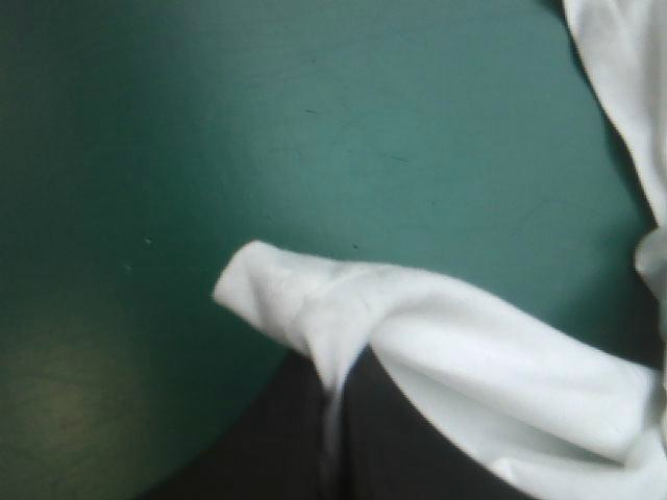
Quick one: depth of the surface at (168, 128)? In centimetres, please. about 22.8 cm
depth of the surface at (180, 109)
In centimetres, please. about 23.0 cm
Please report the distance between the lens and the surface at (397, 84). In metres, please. about 0.240 m
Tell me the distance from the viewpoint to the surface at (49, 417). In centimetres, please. about 21.0 cm
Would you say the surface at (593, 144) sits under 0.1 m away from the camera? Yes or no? no
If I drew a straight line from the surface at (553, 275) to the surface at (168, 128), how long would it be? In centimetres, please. about 18.5 cm
